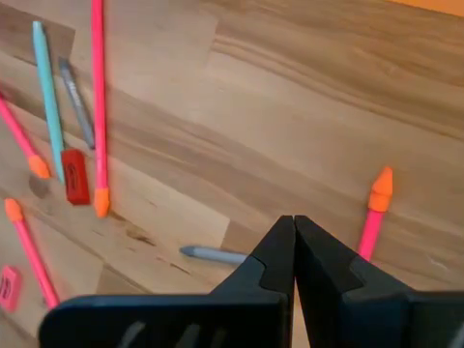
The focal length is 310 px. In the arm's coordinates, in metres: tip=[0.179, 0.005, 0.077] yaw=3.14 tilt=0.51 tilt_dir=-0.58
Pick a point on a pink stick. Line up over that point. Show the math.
Pink stick: at (375, 217)
Spot straight below the gripper: (347, 192)
Gap right in the picture ≈ 0.017 m
Gap up in the picture ≈ -0.013 m
Picture right, in the arm's axes = (cos(yaw), sin(yaw)) = (cos(3.14), sin(3.14)) = (-1.000, 0.002)
Picture up, in the arm's axes = (-sin(yaw), cos(yaw)) = (-0.002, -1.000)
Move = gap right × picture right + gap up × picture up = 0.017 × (-1.000, 0.002) + (-0.013) × (-0.002, -1.000) = (-0.017, 0.013) m
Goal = tip + move = (0.179, 0.005) + (-0.017, 0.013) = (0.162, 0.018) m
Length of the move = √((-0.017)² + 0.013²) = 0.021 m
Lined up already (within 0.02 m)? 0.021 ≥ 0.02, so no
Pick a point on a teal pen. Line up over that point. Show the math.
Teal pen: at (41, 46)
Spot straight below the gripper: (347, 192)
Gap right in the picture ≈ -0.268 m
Gap up in the picture ≈ 0.117 m
Picture right, in the arm's axes = (cos(yaw), sin(yaw)) = (cos(3.14), sin(3.14)) = (-1.000, 0.002)
Picture up, in the arm's axes = (-sin(yaw), cos(yaw)) = (-0.002, -1.000)
Move = gap right × picture right + gap up × picture up = -0.268 × (-1.000, 0.002) + 0.117 × (-0.002, -1.000) = (0.268, -0.118) m
Goal = tip + move = (0.179, 0.005) + (0.268, -0.118) = (0.447, -0.113) m
Length of the move = √(0.268² + (-0.118)²) = 0.293 m
Lined up already (within 0.02 m)? 0.293 ≥ 0.02, so no
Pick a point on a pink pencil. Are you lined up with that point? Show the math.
Pink pencil: at (39, 165)
Spot straight below the gripper: (347, 192)
Gap right in the picture ≈ -0.279 m
Gap up in the picture ≈ 0.010 m
Picture right, in the arm's axes = (cos(yaw), sin(yaw)) = (cos(3.14), sin(3.14)) = (-1.000, 0.002)
Picture up, in the arm's axes = (-sin(yaw), cos(yaw)) = (-0.002, -1.000)
Move = gap right × picture right + gap up × picture up = -0.279 × (-1.000, 0.002) + 0.010 × (-0.002, -1.000) = (0.279, -0.011) m
Goal = tip + move = (0.179, 0.005) + (0.279, -0.011) = (0.458, -0.006) m
Length of the move = √(0.279² + (-0.011)²) = 0.279 m
Lined up (within 0.02 m)? 0.279 ≥ 0.02, so no
